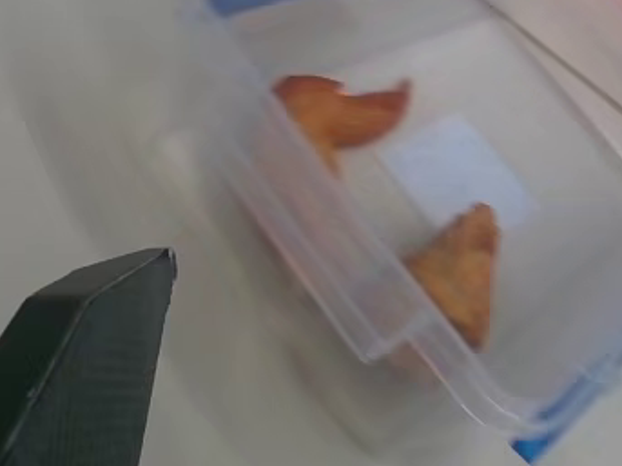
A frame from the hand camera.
Is pixel (359, 457) more in the foreground than pixel (24, 309)? No
Taking 20 cm as the threshold, is pixel (599, 97) beyond it from the camera? Yes
Check the photo: how much farther is pixel (385, 149) than pixel (35, 309)? Tell me briefly. Pixel (385, 149) sits 14.4 cm further back.
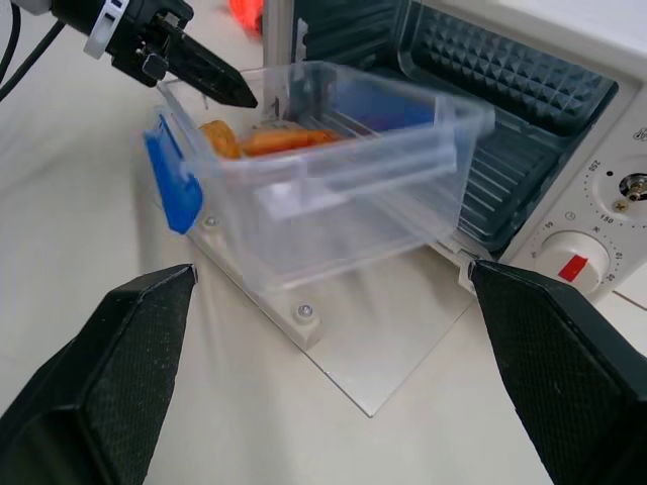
Is pixel (497, 52) more in the foreground than pixel (320, 341)? No
Taking 20 cm as the threshold, is pixel (199, 382) beyond it from the camera? Yes
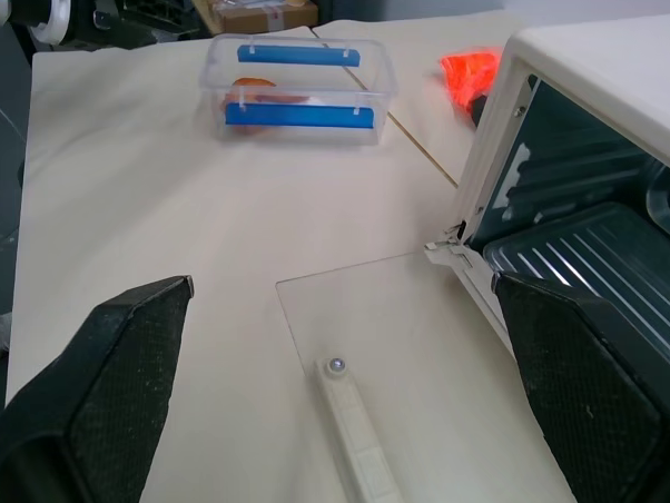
Is pixel (89, 343) more in the foreground than pixel (569, 74)? Yes
Taking 9 cm as the threshold, is pixel (618, 471) beyond it from the camera? No
